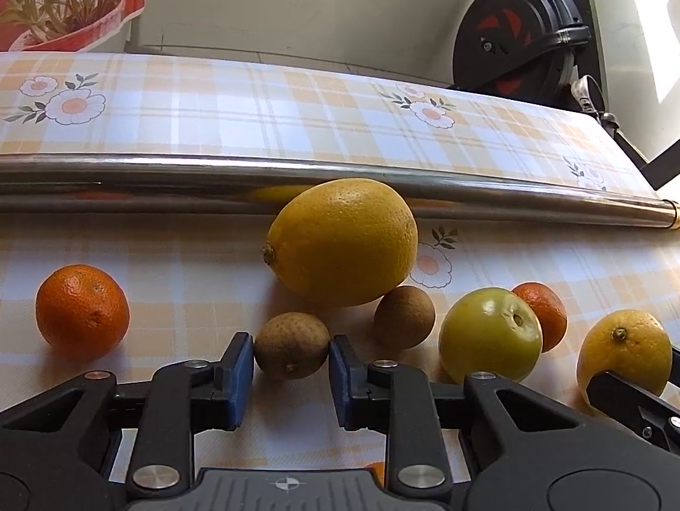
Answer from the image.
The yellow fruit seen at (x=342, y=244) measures 5.9 cm across.
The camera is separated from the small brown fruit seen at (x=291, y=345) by 14.6 cm.
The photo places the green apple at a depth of 16.6 cm.
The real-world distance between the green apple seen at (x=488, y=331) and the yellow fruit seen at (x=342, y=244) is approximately 7.0 cm.
